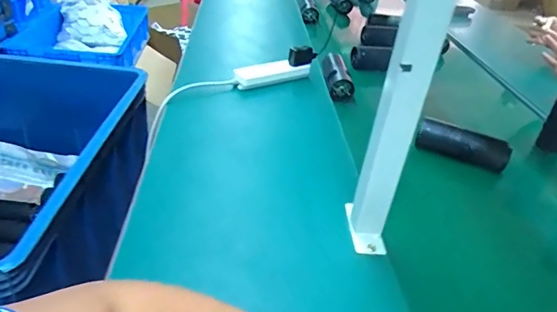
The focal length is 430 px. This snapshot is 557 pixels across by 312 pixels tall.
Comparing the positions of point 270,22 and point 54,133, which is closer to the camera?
point 54,133

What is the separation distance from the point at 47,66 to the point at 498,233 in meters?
0.981

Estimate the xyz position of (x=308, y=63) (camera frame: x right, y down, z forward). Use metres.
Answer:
(0.071, -0.216, 1.009)

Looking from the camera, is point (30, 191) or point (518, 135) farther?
point (518, 135)

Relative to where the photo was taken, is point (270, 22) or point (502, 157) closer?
point (502, 157)

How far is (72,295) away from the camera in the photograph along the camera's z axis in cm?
33.8

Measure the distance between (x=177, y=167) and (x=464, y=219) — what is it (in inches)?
20.87

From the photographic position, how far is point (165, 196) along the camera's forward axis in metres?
0.742

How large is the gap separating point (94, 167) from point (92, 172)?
1.5cm

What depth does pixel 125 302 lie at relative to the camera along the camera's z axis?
1.129ft

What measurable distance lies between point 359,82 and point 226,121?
0.501m

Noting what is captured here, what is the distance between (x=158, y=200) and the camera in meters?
0.741

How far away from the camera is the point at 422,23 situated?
17.02 inches

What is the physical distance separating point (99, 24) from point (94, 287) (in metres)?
1.723

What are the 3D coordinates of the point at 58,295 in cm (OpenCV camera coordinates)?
(-17.0, 10.8, 33.4)

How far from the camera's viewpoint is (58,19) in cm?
175.7

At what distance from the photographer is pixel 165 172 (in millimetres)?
765

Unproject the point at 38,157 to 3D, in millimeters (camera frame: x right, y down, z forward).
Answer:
(-547, 3, 986)

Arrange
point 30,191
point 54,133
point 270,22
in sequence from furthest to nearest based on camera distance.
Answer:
point 270,22
point 54,133
point 30,191

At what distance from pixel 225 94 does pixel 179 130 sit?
0.146 m

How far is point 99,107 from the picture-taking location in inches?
40.53

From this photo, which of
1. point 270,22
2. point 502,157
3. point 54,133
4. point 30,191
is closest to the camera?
point 502,157

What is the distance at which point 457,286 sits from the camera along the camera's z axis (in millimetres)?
755
